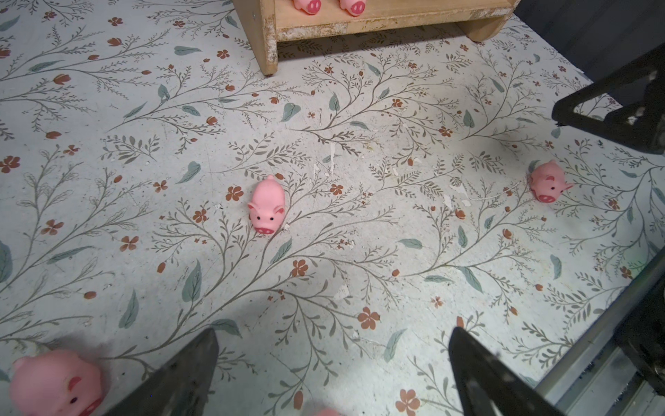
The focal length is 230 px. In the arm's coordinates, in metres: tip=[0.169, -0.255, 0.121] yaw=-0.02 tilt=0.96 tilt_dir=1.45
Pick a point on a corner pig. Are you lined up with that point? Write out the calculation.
Corner pig: pixel (266, 205)
Going straight down, the gripper lands at: (310, 341)
Error right in the image ~ -0.045 m
Error up in the image ~ 0.099 m
Image right, in the arm's axes = (cos(yaw), sin(yaw)) = (cos(-0.02), sin(-0.02)) = (1.000, -0.020)
Image up, in the arm's axes = (-sin(yaw), cos(yaw)) = (0.020, 1.000)
Move = error right * image right + error up * image up = -0.045 * (1.000, -0.020) + 0.099 * (0.020, 1.000) = (-0.043, 0.100) m
Target = tip + move = (0.169, -0.255) + (-0.043, 0.100) = (0.126, -0.155) m
Length of the move = sqrt((-0.043)**2 + 0.100**2) = 0.109 m
Lined up (within 0.02 m)? 0.109 >= 0.02, so no
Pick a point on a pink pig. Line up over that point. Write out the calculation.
Pink pig: pixel (548, 184)
Going straight down, the gripper lands at: (310, 341)
Error right in the image ~ 0.276 m
Error up in the image ~ 0.154 m
Image right, in the arm's axes = (cos(yaw), sin(yaw)) = (cos(-0.02), sin(-0.02)) = (1.000, -0.020)
Image up, in the arm's axes = (-sin(yaw), cos(yaw)) = (0.020, 1.000)
Move = error right * image right + error up * image up = 0.276 * (1.000, -0.020) + 0.154 * (0.020, 1.000) = (0.279, 0.148) m
Target = tip + move = (0.169, -0.255) + (0.279, 0.148) = (0.448, -0.107) m
Length of the move = sqrt(0.279**2 + 0.148**2) = 0.316 m
Already lined up (within 0.02 m)? 0.316 >= 0.02, so no
